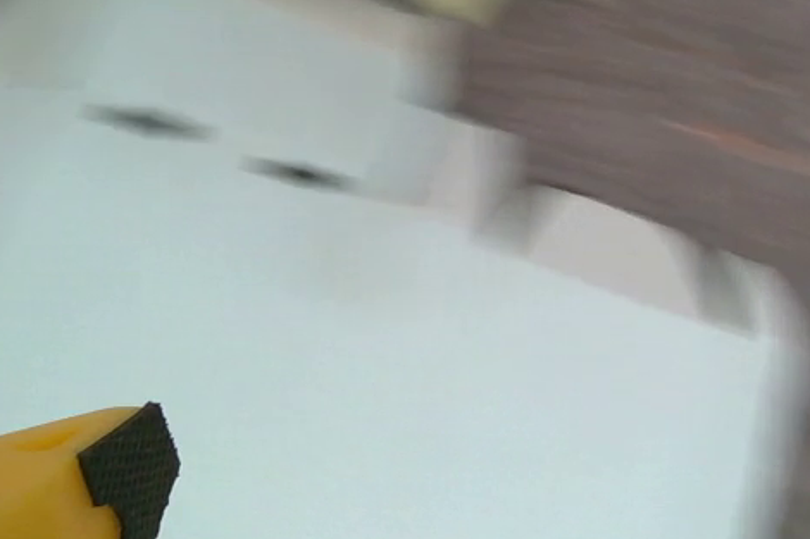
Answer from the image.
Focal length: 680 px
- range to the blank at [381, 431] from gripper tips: 6.1 inches
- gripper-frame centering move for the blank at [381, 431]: left: 1.6 inches; down: 4.2 inches
